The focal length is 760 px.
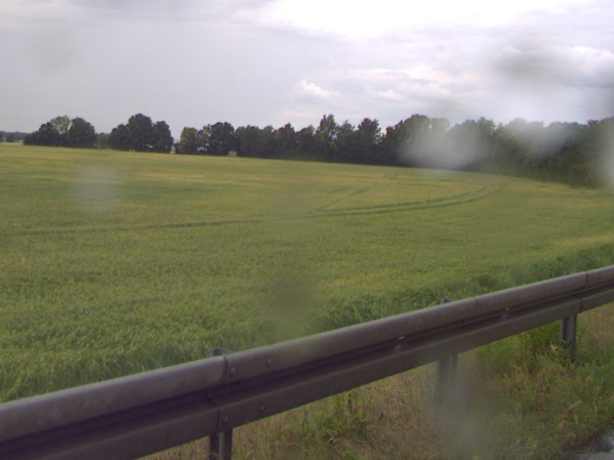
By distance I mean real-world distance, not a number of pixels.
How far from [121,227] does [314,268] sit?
8973 millimetres

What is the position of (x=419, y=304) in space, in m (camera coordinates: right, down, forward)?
(1.91, 1.26, 14.38)

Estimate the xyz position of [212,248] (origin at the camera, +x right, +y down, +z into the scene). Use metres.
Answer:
(-2.61, 0.51, 21.15)

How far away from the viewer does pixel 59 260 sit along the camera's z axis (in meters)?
16.4

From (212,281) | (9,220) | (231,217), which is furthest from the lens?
(231,217)

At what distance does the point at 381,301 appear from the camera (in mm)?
13896

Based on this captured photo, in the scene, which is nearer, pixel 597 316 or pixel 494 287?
pixel 597 316

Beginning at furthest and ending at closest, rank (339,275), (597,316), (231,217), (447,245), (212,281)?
(231,217)
(447,245)
(339,275)
(212,281)
(597,316)

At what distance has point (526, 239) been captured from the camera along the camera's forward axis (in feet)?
99.2

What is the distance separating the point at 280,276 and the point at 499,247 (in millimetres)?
11446

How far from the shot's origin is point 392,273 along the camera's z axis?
18.1 meters

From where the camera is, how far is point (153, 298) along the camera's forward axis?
12429 mm

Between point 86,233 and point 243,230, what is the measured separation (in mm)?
6400

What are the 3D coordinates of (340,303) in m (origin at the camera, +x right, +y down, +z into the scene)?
(0.51, 1.16, 13.13)

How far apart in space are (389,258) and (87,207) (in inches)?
630

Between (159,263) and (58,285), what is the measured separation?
3.78 m

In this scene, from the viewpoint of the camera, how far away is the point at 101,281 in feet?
47.8

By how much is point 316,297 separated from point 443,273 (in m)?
5.55

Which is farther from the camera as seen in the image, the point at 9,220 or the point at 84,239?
the point at 9,220

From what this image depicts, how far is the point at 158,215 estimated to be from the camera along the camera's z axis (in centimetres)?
3039

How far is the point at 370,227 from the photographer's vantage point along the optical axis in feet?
101

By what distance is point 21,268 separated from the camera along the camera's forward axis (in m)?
14.8

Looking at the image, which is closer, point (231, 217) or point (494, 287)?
point (494, 287)
